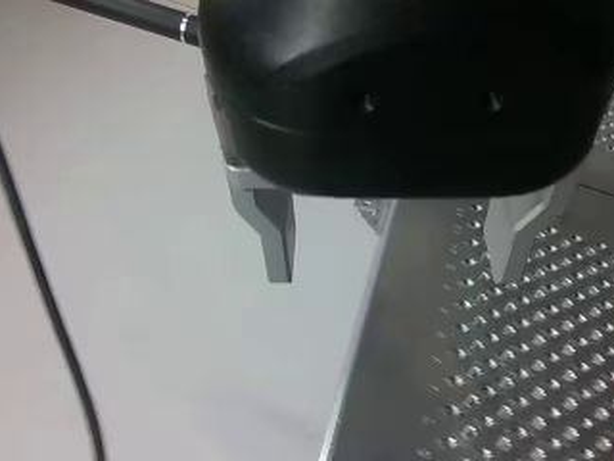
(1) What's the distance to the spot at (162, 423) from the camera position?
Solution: The distance from the camera to the spot at (162, 423) is 305 mm.
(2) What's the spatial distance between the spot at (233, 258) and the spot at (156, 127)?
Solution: The straight-line distance between the spot at (233, 258) and the spot at (156, 127) is 141 mm.
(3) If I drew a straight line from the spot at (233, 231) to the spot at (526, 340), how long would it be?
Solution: The distance of the spot at (233, 231) from the spot at (526, 340) is about 208 mm.
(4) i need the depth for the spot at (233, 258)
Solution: The spot at (233, 258) is at a depth of 384 mm.
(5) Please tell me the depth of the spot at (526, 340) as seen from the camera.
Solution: Measured from the camera, the spot at (526, 340) is 370 mm away.
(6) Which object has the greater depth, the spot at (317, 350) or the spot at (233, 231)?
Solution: Of the spot at (317, 350) and the spot at (233, 231), the camera is farther from the spot at (233, 231).
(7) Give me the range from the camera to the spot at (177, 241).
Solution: The range from the camera to the spot at (177, 241) is 388 mm.
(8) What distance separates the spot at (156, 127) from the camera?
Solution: Measured from the camera, the spot at (156, 127) is 462 mm away.
